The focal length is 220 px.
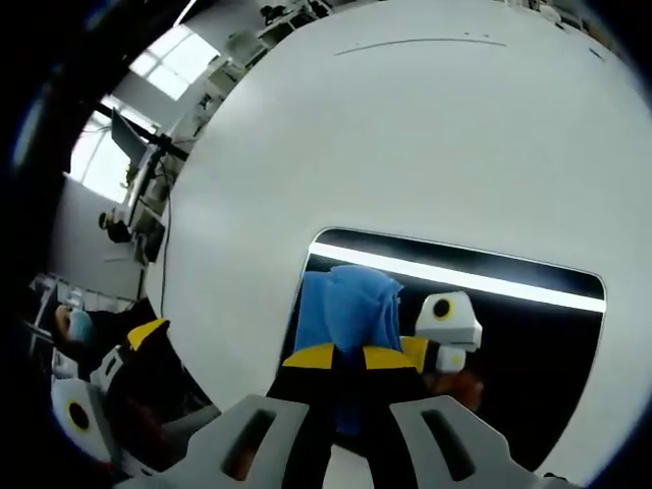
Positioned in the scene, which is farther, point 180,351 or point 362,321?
point 180,351

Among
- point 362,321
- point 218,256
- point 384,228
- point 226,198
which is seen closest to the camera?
point 362,321

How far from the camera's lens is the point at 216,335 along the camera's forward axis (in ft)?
0.667

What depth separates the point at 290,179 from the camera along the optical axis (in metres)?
0.208

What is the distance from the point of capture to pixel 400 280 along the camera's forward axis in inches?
5.07

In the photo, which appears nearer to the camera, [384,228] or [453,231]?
[453,231]

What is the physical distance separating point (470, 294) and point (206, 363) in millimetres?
287

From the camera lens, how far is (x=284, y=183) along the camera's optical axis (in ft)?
0.693

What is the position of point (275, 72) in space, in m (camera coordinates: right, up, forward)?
(-0.151, 0.423, 0.371)

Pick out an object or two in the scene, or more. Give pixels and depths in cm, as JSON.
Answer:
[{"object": "blue cleaning cloth", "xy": [346, 311], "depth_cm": 10.7}]

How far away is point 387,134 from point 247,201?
17.3 cm

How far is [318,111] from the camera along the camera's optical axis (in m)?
0.227

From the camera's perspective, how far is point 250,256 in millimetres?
205

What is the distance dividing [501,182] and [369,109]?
0.491 ft

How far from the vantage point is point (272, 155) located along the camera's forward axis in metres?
0.240

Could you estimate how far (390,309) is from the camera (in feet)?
0.360

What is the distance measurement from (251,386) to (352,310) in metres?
0.150

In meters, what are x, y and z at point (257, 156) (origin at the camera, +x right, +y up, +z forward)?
(-0.110, 0.125, 0.257)
